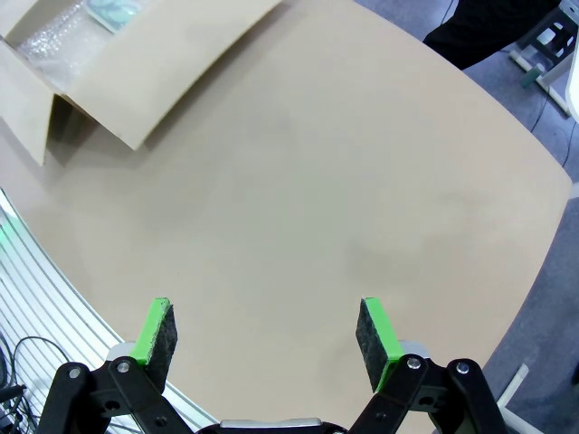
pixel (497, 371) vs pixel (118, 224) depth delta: 776 mm.
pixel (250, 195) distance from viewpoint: 393 mm.
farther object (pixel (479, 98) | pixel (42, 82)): Pixel (479, 98).
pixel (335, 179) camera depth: 393 mm.
